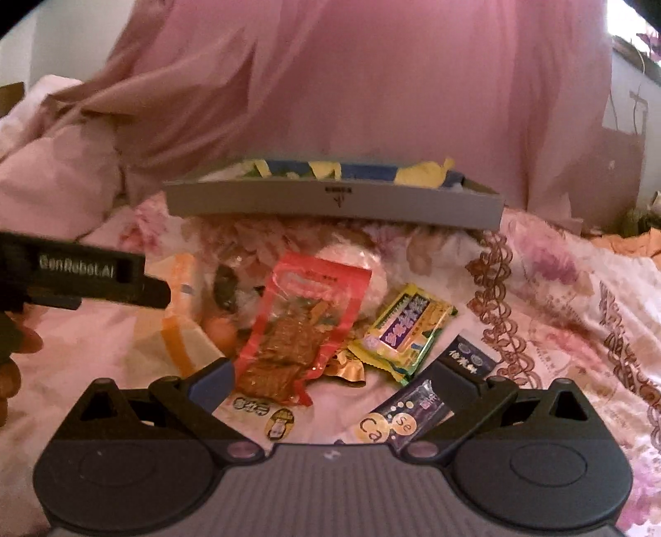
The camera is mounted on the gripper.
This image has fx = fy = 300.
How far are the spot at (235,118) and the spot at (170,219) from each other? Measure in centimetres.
My estimate is 22.5 centimetres.
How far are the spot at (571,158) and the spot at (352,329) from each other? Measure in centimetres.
My estimate is 61.0 centimetres.
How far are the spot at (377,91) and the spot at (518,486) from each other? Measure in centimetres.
My estimate is 56.9 centimetres.
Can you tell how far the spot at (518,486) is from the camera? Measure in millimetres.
Its depth is about 39 millimetres.
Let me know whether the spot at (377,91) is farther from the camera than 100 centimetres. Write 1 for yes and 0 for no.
0
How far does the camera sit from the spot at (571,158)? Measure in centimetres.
Somewhere near 45.6 centimetres.
